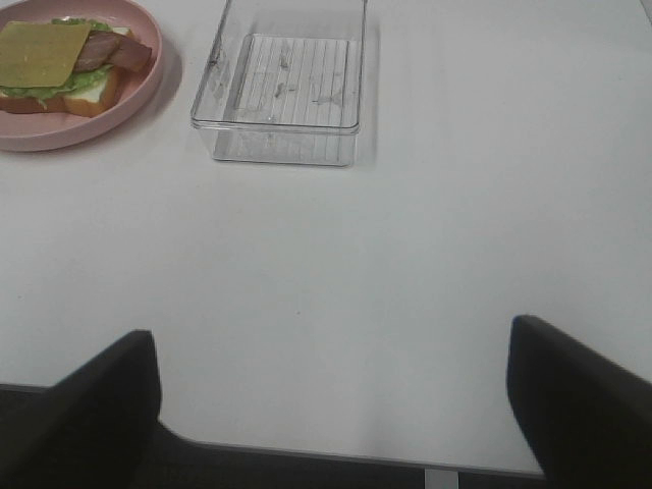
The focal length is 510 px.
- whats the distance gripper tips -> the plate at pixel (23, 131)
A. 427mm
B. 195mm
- A
